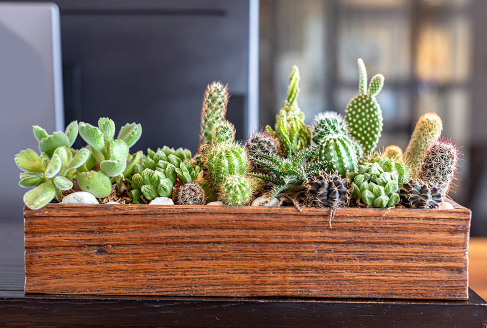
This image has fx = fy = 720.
The tall spiny cactus located at (366, 111) measures 3.3 cm across.
The scene depth at the succulent arrangement located at (250, 160) is 60.2 cm.
Going by longest dimension, the larger of the succulent arrangement located at (250, 160) and the tall spiny cactus located at (366, 111) is the succulent arrangement.
Setting the wooden planter box located at (248, 251) against the white pebble located at (80, 198), the bigger one is the wooden planter box.
In this image, the depth of the wooden planter box located at (248, 251) is roughly 55.0 cm.
A string stretched from the succulent arrangement located at (250, 160) to the wooden planter box located at (248, 251) would measure 8.7 cm.
The camera's distance to the tall spiny cactus located at (366, 111) comes out to 66.0 cm.
